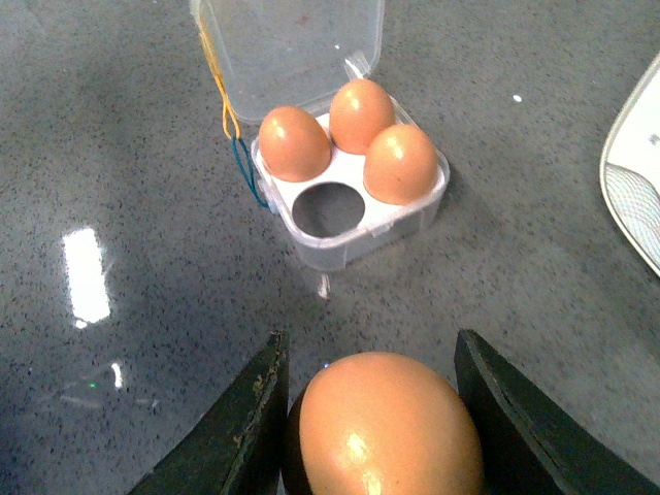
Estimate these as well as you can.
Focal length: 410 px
**how far away is the egg at (387, 427) from the camera in this shot
(Unit: mm) Return JSON.**
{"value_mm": 74}

**Estimate the camera's range to pixel (569, 17). (Unit: mm) Return JSON.**
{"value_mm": 360}

**Can you measure the egg at (387, 427) to pixel (551, 392) (mm)? Return JSON.**
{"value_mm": 166}

